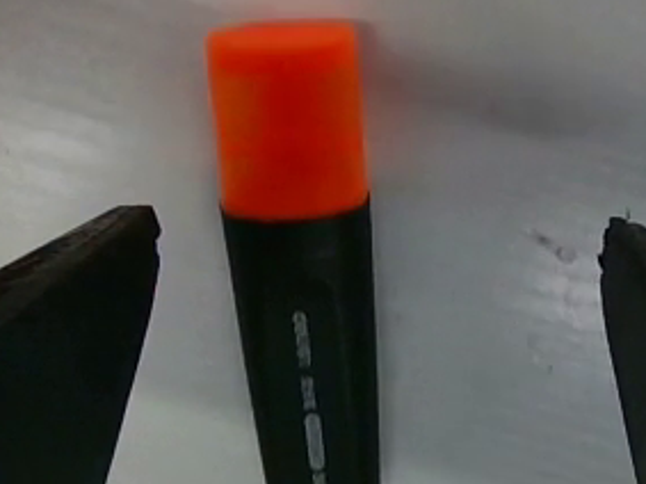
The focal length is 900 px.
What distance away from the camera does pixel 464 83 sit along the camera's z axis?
0.538 ft

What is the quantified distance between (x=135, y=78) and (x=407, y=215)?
0.190ft

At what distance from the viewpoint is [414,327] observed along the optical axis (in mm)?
188

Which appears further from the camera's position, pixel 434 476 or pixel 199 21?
pixel 434 476

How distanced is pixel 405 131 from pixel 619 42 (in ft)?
0.14

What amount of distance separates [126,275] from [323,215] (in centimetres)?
3.7

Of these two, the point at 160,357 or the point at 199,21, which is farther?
the point at 160,357

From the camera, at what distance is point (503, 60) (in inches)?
6.35

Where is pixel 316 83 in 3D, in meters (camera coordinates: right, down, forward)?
(-0.001, -0.027, 0.150)

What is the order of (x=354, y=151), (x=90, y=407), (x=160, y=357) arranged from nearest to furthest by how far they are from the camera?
1. (x=90, y=407)
2. (x=354, y=151)
3. (x=160, y=357)

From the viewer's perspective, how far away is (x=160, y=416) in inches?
7.96

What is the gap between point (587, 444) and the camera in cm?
19.7

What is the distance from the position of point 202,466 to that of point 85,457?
0.08m

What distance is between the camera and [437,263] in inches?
7.11

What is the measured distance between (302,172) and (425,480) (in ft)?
0.28

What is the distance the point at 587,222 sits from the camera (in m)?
0.17

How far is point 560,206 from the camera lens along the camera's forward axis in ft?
0.57

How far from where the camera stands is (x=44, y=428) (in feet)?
0.37

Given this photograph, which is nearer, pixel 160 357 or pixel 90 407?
pixel 90 407

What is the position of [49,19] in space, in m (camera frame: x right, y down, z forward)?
(-0.050, -0.041, 0.165)

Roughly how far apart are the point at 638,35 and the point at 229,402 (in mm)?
113

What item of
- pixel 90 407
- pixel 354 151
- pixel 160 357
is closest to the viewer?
pixel 90 407

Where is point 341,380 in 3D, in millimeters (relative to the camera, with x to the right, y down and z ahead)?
(4, 26, 179)
